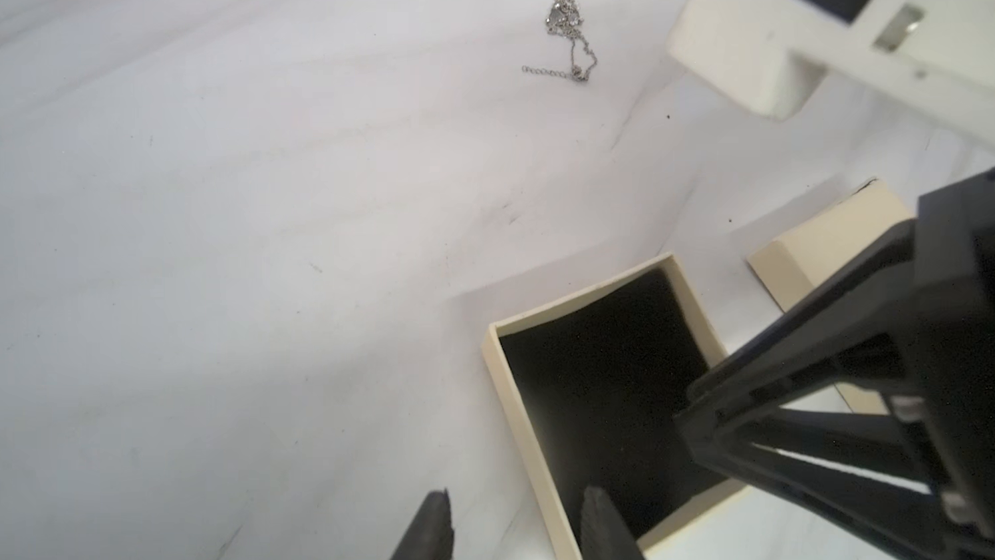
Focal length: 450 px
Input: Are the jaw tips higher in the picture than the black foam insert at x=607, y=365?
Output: No.
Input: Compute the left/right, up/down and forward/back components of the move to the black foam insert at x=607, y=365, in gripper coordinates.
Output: Go 1.4 inches to the right, 1.0 inches down and 3.1 inches forward.
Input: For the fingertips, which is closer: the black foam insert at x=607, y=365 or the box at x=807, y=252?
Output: The black foam insert is nearest.
